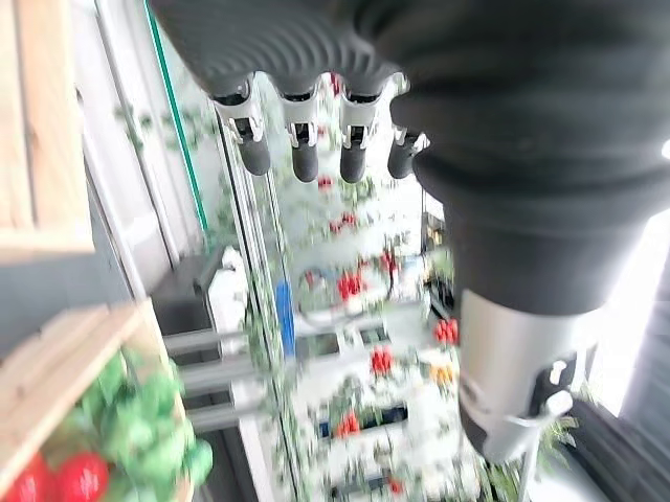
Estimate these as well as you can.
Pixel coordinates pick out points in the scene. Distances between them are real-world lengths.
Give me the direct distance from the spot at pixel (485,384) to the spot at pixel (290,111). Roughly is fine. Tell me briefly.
About 5 inches.
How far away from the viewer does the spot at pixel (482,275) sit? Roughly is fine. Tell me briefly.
That's 3 inches.
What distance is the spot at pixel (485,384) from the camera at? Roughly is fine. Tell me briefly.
3 inches from the camera.
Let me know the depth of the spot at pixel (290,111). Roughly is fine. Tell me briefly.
Its depth is about 6 inches.
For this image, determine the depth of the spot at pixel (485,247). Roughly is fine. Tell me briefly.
Somewhere near 3 inches.
